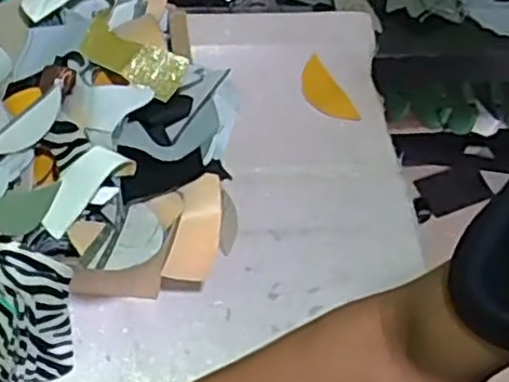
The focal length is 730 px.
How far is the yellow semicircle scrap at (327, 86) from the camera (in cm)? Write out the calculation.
Edges: (310, 57), (358, 120)
Physical size ≈ 10.3 cm
Apparent size = √((358 - 310)² + (120 - 57)²) = 79 px
Distance from the camera = focal length × physical size / apparent size = 730 × 10.3 / 79 = 95.2 cm
